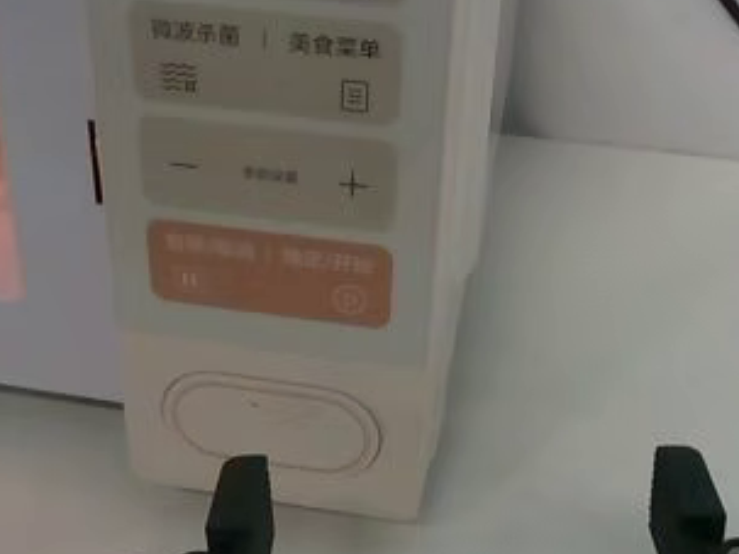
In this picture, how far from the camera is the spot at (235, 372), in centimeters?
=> 24 cm
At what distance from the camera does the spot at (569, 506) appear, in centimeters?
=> 29 cm
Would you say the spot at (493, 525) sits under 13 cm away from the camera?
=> No
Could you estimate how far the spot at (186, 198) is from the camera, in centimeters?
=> 22 cm
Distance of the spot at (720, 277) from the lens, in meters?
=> 0.39 m
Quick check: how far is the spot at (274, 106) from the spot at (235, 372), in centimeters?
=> 7 cm
